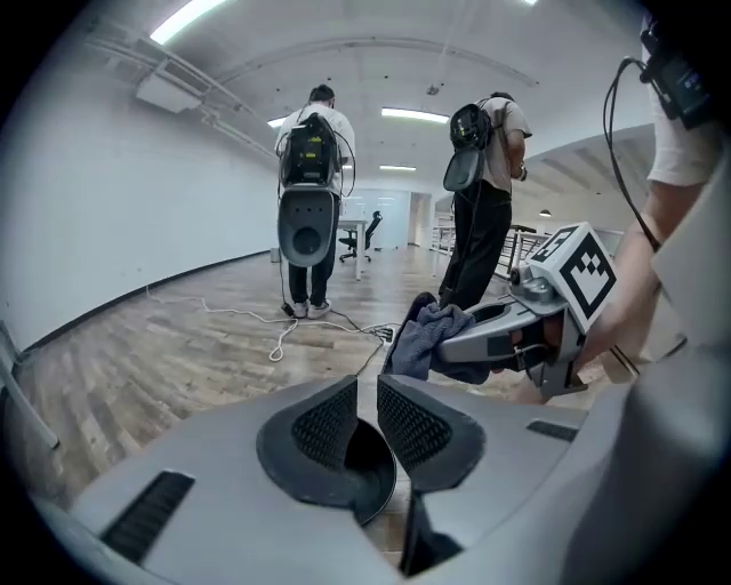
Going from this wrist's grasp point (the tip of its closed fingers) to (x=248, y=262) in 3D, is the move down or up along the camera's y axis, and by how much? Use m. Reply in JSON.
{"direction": "up", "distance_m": 0.705}

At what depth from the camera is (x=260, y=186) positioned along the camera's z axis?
3.532 meters

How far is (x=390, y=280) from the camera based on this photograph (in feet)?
7.273

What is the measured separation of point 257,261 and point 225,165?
2189mm

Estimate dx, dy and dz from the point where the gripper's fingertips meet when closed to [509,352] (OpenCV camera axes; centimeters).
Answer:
(11.9, 0.0, 1.2)

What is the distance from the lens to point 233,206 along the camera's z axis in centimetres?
295.3

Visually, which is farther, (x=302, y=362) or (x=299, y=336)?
(x=299, y=336)

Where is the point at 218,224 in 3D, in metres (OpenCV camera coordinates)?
(-2.974, -1.364, 2.712)

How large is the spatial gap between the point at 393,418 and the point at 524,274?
18.5cm

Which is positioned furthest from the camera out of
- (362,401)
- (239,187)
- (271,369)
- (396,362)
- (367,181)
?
(367,181)

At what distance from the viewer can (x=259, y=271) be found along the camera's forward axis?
2.542 m

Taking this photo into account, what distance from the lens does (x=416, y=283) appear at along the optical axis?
209.3cm

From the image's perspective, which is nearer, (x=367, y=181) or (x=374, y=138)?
(x=374, y=138)

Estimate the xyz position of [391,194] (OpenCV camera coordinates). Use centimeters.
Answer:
(66.4, -263.5, 427.8)

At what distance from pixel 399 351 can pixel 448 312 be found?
6.5cm

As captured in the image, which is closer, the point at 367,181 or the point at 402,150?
the point at 402,150

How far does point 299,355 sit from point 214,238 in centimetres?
353.5

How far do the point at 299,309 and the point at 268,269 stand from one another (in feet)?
6.448

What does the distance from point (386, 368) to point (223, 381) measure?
878 mm

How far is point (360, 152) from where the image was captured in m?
3.782

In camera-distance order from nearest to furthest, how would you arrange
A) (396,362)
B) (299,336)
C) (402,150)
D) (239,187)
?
(396,362), (299,336), (239,187), (402,150)

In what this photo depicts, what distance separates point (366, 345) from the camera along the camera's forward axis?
3.139 feet

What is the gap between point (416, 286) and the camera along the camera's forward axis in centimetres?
201.0

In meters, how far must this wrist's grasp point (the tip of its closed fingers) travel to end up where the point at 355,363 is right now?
0.767

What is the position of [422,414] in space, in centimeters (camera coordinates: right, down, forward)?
(2.6, 5.7, 6.8)

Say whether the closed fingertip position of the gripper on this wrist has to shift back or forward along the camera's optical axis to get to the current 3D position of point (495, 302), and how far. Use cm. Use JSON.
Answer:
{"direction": "forward", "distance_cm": 6.9}

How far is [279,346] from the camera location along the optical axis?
35.12 inches
